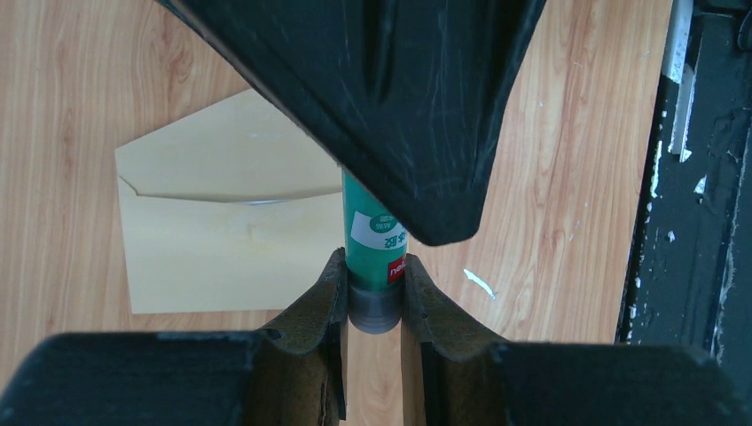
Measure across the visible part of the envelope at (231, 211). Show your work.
Physical size: about 16.0 cm
Edges: (222, 100), (240, 309)
Size in the image = sqrt((240 - 222)^2 + (309 - 100)^2) = 210 px
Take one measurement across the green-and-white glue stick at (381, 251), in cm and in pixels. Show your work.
Physical size: about 1.8 cm
Edges: (346, 253), (405, 250)
Size in the image = sqrt((405 - 346)^2 + (253 - 250)^2) = 59 px
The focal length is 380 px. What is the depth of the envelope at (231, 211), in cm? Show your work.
Depth = focal length * physical size / size in the image = 380 * 16.0 / 210 = 29.0 cm
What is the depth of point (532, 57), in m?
0.285
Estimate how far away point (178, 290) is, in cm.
29.7
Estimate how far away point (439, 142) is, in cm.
6.7
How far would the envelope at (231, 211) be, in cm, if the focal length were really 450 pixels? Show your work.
Depth = focal length * physical size / size in the image = 450 * 16.0 / 210 = 34.3 cm
